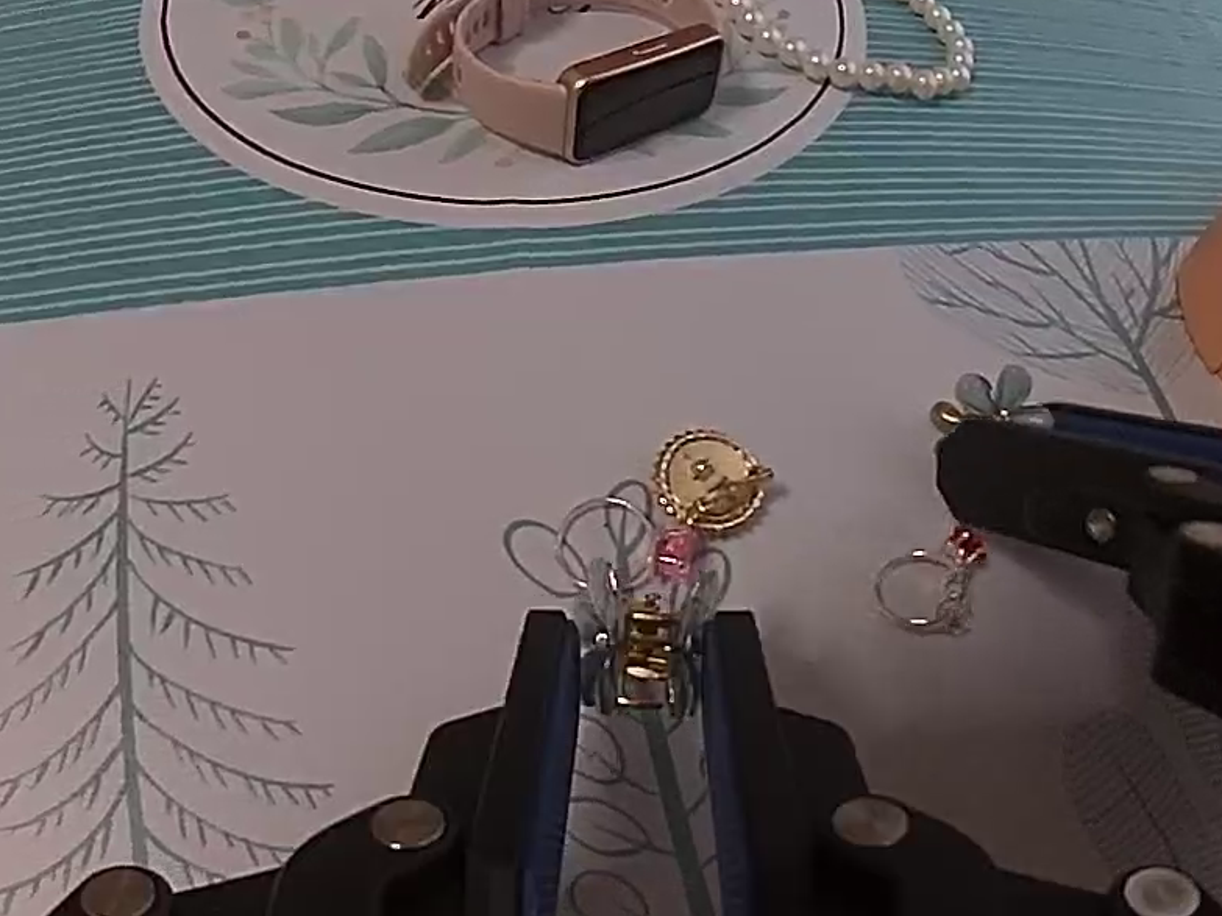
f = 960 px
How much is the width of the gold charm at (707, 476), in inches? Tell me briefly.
The gold charm at (707, 476): about 0.8 in.
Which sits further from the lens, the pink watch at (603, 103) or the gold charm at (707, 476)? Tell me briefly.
Probably the pink watch.
